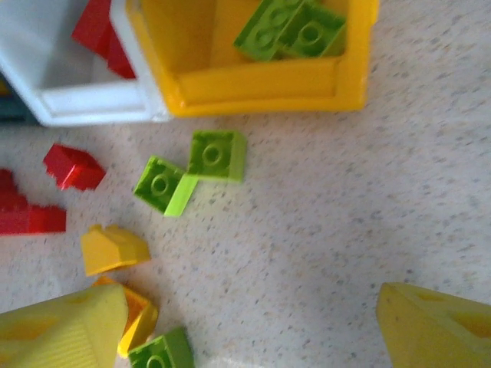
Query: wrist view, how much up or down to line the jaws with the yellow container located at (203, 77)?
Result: 53 mm up in the tool frame.
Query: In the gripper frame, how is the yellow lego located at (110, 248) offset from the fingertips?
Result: It's 93 mm left, 53 mm down and 92 mm forward in the gripper's frame.
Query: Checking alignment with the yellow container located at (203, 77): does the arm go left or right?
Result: Left, as far as I can tell.
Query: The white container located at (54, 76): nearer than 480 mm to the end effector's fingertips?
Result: Yes.
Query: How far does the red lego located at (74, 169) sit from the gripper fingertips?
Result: I estimate 190 mm.
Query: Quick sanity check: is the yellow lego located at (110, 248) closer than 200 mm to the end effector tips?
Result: Yes.
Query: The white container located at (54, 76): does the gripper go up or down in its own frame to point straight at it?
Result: It's up.
